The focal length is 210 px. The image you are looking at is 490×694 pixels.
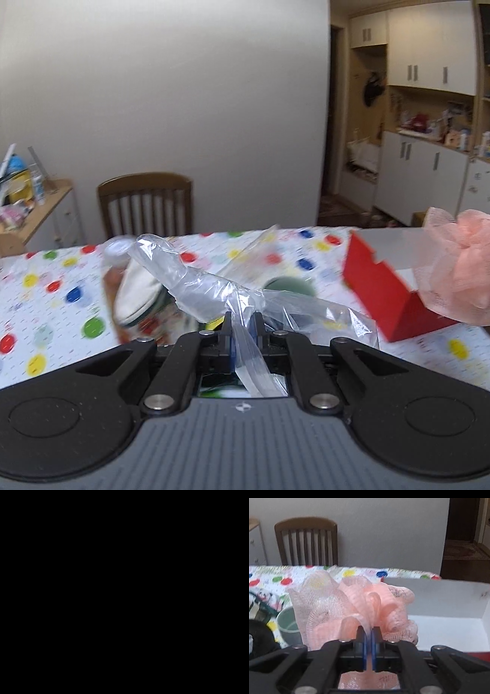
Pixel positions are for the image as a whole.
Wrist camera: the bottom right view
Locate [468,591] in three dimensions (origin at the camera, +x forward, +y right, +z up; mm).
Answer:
(474, 239, 8)

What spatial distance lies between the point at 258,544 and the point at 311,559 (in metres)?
0.391

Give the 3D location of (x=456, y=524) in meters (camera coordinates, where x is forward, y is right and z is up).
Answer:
(2.843, 1.297, 1.046)

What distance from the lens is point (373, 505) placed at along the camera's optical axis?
124.8 centimetres

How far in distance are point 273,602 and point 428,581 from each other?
40.8 cm

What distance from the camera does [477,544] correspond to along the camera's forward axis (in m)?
2.882

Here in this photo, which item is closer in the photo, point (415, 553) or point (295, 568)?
point (295, 568)

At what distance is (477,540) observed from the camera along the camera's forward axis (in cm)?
286.7

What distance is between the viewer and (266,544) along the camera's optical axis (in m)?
1.370

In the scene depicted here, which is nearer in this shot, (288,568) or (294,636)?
(294,636)

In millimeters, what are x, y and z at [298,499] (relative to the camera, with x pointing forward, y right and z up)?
(1206, -457, 610)

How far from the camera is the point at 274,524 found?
50.75 inches

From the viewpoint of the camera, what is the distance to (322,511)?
125.8 cm

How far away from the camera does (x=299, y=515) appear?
1.268m

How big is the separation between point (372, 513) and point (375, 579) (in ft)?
2.481

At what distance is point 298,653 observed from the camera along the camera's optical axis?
86 millimetres

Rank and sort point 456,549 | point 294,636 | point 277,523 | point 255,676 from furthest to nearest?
point 456,549, point 277,523, point 294,636, point 255,676

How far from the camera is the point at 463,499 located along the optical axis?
8.616ft

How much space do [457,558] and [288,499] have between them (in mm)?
2154

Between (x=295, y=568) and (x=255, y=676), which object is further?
(x=295, y=568)

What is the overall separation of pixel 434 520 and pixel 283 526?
1.001 metres

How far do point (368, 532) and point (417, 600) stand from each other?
0.951 meters

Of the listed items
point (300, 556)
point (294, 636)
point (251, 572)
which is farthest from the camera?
point (300, 556)
